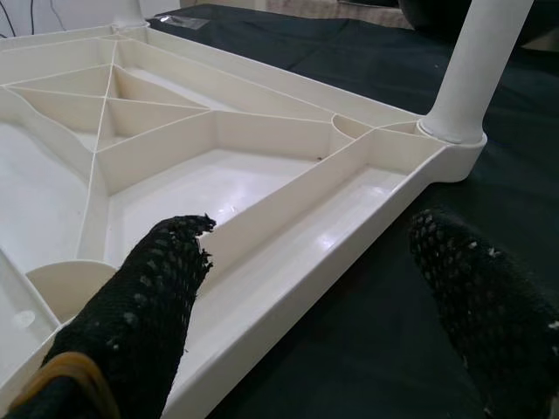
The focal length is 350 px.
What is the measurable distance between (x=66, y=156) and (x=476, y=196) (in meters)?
0.287

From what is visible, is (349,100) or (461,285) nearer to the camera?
(461,285)

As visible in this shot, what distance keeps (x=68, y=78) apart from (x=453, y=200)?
33.6cm

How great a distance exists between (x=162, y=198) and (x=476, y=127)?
216 millimetres

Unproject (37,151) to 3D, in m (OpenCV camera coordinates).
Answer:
(-0.183, -0.041, 0.265)

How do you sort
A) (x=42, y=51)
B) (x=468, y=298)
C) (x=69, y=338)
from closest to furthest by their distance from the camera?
(x=69, y=338), (x=468, y=298), (x=42, y=51)

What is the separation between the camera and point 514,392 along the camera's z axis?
0.062 meters

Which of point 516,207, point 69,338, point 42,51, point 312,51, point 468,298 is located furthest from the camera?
point 312,51

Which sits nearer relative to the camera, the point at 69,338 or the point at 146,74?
the point at 69,338

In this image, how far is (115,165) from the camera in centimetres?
22.0

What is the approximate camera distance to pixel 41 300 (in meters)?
0.129

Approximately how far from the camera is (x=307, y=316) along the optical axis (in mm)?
164

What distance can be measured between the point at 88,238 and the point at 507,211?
0.251 meters

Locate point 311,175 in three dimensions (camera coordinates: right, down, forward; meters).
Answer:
(0.018, -0.017, 0.201)

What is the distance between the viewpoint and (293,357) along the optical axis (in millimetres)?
149

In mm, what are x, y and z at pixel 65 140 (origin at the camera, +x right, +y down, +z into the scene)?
(-144, -43, 236)

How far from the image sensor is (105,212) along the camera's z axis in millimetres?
207

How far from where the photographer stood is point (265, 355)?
0.148m

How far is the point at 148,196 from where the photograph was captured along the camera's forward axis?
0.227 m

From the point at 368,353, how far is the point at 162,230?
0.110 m

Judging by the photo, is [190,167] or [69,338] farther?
[190,167]

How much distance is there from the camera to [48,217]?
0.682 ft

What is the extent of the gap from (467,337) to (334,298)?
10.0cm
